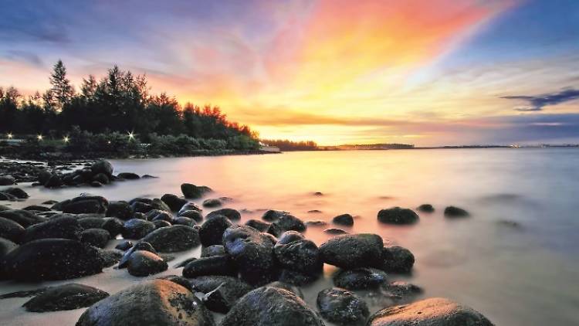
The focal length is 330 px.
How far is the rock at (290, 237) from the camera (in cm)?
355.9
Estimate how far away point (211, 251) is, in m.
3.79
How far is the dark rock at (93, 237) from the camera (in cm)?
424.6
